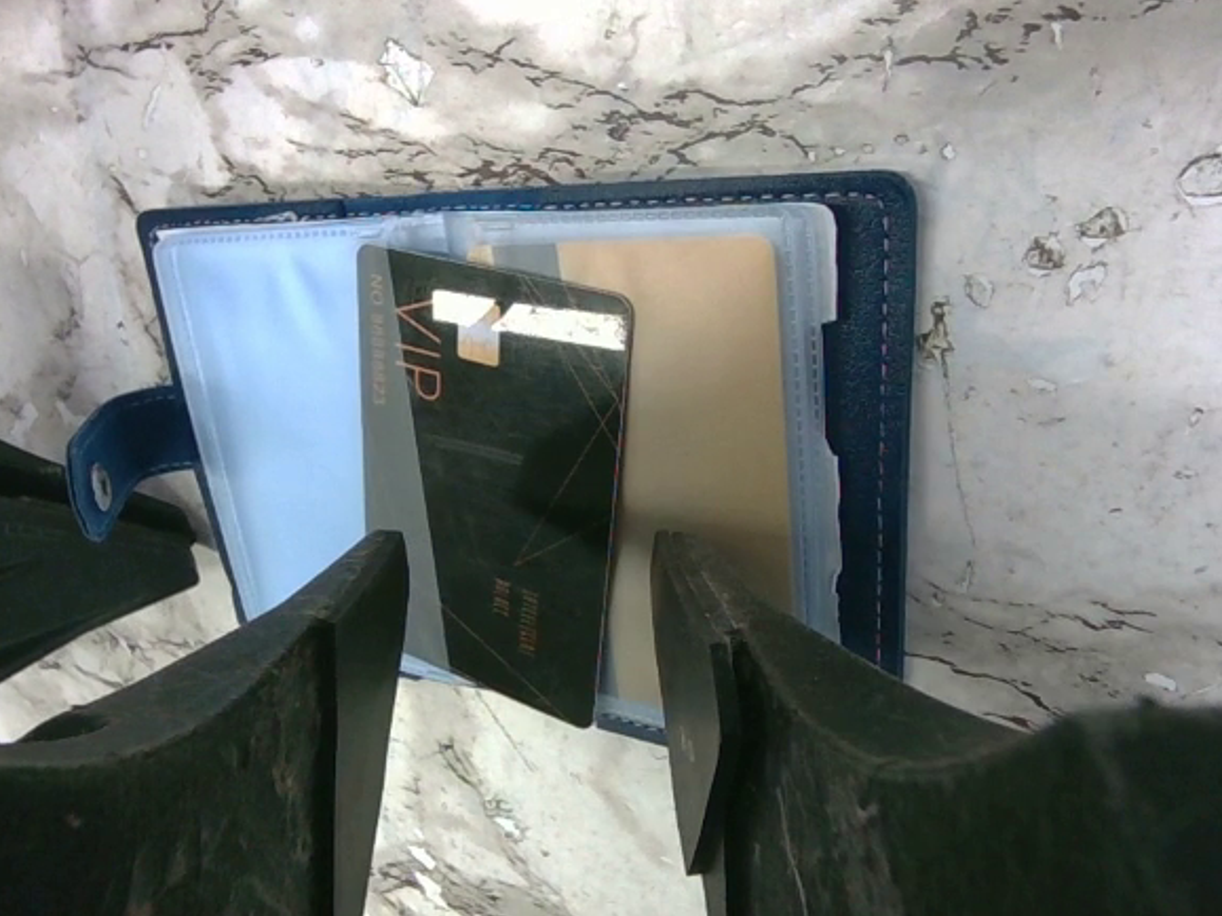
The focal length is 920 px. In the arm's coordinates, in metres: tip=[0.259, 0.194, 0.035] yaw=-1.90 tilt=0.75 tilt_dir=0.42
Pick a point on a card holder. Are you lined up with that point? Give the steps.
Card holder: at (868, 199)
Spot straight below the gripper: (580, 515)
Error right in the picture ~ 0.042 m
Error up in the picture ~ 0.056 m
Picture right, in the arm's axes = (cos(yaw), sin(yaw)) = (cos(-1.90), sin(-1.90)) = (-0.323, -0.946)
Picture up, in the arm's axes = (-sin(yaw), cos(yaw)) = (0.946, -0.323)
Move = error right * picture right + error up * picture up = 0.042 * (-0.323, -0.946) + 0.056 * (0.946, -0.323) = (0.039, -0.058) m
New position = tip + move = (0.259, 0.194) + (0.039, -0.058) = (0.298, 0.136) m
Length of the move = sqrt(0.039**2 + (-0.058)**2) = 0.070 m
Lined up (within 0.02 m)? 0.070 >= 0.02, so no
